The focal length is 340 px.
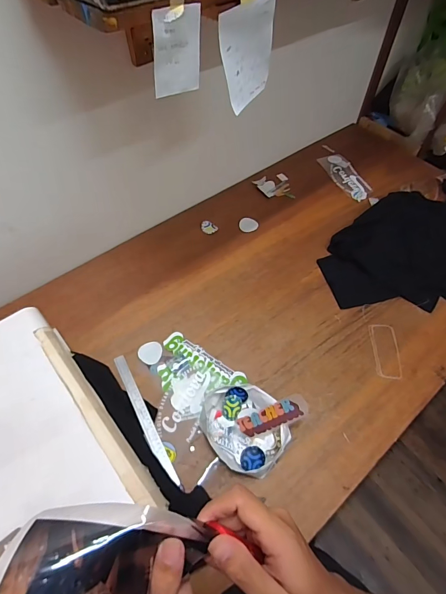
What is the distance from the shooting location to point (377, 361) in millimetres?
880

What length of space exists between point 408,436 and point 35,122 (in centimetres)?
181.3

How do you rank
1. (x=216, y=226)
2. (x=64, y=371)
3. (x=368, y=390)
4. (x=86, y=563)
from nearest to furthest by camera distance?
(x=86, y=563)
(x=64, y=371)
(x=368, y=390)
(x=216, y=226)

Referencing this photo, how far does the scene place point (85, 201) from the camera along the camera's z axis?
100.0 centimetres

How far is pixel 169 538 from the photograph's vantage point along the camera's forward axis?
231 millimetres

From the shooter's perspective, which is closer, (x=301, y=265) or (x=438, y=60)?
(x=301, y=265)

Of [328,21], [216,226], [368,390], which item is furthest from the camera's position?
[328,21]

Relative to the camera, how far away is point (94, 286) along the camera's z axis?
0.995 metres

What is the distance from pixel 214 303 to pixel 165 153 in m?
0.497

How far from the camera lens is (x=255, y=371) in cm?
85.8

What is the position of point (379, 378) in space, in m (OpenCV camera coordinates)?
(0.394, 0.206, 0.859)

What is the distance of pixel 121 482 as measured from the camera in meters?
0.557

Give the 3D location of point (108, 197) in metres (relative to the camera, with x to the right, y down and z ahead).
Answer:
(-0.347, -0.302, 1.034)

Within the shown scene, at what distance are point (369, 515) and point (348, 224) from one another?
115.4 cm

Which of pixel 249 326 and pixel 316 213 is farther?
pixel 316 213

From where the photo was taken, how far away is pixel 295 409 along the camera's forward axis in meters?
0.748

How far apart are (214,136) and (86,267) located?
1.896 feet

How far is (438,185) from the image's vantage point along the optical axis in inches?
49.59

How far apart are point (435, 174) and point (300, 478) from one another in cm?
121.5

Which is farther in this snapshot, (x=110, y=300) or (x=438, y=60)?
(x=438, y=60)

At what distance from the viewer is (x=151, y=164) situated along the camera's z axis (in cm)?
105.2

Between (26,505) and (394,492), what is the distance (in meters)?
1.431

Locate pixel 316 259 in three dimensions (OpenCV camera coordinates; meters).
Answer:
(0.290, -0.118, 1.057)
